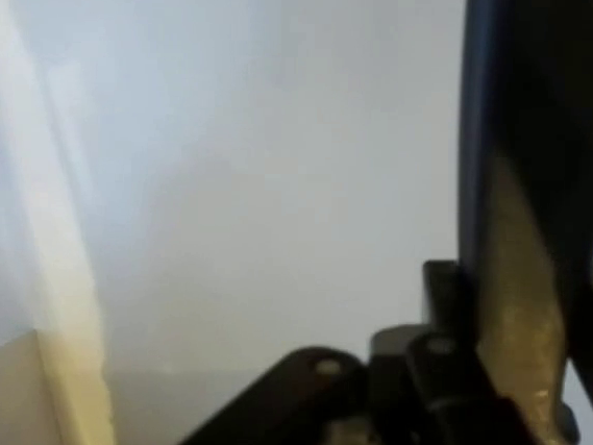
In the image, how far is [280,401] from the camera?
0.109m

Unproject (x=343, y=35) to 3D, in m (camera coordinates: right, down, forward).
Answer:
(0.040, -0.159, 0.649)

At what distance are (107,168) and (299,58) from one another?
0.219m

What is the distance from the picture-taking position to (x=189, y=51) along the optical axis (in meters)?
0.697

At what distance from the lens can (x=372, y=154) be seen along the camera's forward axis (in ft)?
2.177

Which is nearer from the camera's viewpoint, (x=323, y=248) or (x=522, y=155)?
(x=522, y=155)

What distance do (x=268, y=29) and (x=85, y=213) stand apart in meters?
0.258

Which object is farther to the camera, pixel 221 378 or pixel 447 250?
pixel 221 378

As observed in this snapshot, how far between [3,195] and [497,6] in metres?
0.748

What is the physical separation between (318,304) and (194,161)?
176 millimetres

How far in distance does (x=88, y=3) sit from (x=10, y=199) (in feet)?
0.695

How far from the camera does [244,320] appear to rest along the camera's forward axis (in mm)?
738

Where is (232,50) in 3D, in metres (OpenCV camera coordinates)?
(-0.055, -0.152, 0.684)

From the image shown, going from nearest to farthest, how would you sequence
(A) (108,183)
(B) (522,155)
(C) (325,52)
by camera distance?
(B) (522,155) → (C) (325,52) → (A) (108,183)

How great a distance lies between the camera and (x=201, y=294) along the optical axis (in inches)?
29.34

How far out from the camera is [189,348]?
0.763 metres

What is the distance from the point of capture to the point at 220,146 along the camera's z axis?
0.707 m

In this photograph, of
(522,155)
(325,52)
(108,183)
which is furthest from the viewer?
(108,183)

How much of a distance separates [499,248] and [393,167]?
1.730 feet

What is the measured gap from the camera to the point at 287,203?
698 mm

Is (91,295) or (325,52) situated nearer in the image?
(325,52)

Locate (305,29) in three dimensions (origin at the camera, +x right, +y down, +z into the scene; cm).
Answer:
(0.9, -16.6, 65.8)

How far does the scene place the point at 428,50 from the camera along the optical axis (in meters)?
0.629
